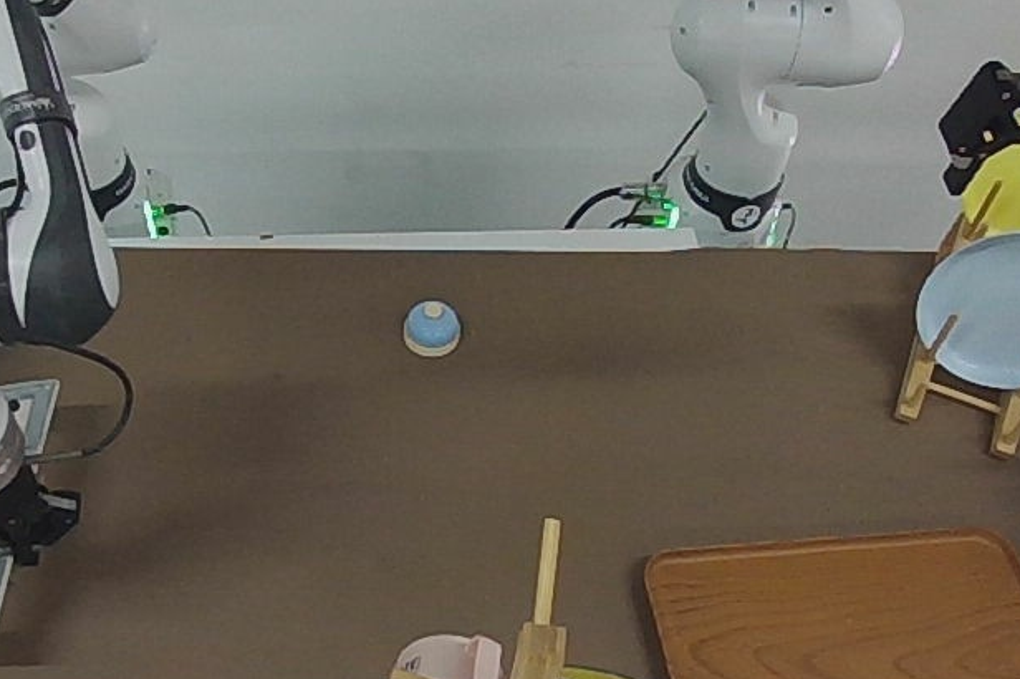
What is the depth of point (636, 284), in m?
1.220
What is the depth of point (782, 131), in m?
1.217
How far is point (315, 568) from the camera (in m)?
0.990
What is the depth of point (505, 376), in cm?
113.3
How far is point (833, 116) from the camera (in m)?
1.861
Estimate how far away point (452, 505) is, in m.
1.034
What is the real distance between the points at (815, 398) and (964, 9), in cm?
100.6
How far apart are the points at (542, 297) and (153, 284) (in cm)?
46.1
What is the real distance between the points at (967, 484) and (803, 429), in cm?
17.0
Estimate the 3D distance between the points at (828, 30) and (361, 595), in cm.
78.5
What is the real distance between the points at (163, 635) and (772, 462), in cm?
64.2
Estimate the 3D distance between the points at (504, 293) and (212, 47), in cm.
81.3
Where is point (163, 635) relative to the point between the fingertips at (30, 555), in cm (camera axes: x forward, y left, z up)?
1.4, -11.8, -7.5
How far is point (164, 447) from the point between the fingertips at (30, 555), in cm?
19.1
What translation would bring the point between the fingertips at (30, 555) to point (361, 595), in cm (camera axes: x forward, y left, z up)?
3.9, -30.1, -4.2
